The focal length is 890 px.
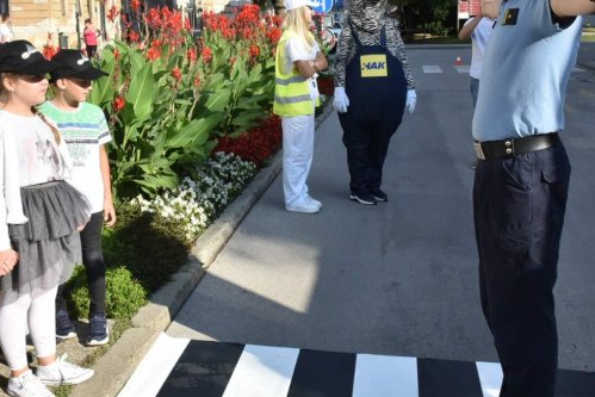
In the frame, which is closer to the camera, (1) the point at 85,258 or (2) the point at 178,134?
(1) the point at 85,258

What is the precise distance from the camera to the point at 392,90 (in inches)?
324

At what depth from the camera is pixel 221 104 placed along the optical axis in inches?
338

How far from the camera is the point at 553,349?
3.69m

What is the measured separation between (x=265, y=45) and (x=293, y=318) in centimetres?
943

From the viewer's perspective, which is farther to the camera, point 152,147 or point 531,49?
point 152,147

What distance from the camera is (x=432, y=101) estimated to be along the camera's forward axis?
697 inches

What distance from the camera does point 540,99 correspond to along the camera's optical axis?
3531 mm

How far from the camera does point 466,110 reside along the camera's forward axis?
642 inches

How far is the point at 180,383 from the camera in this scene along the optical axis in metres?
4.49

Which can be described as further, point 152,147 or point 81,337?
point 152,147

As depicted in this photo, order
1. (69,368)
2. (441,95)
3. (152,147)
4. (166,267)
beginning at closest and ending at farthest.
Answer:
(69,368) < (166,267) < (152,147) < (441,95)

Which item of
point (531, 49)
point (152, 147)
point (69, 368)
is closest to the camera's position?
point (531, 49)

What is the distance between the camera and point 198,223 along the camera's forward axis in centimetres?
707

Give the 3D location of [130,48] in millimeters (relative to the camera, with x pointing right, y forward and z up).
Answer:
(-1667, 8769, 1501)

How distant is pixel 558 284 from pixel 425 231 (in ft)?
5.13

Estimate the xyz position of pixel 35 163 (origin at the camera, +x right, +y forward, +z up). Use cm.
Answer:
(-121, 406, 16)

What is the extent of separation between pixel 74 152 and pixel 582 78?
20288 millimetres

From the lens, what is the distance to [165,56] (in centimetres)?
955

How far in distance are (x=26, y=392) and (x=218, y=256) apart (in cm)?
279

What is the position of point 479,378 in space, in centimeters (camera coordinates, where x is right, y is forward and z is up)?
(90, 456, -89)

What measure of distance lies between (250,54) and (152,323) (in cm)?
901

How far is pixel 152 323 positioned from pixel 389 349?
1.33m
